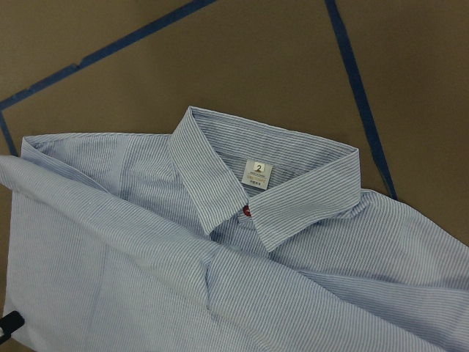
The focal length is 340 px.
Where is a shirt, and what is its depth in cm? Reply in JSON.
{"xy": [147, 247], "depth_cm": 33.0}
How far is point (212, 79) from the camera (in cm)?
33.0
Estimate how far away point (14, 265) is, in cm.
41.3
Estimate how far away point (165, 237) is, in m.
0.334
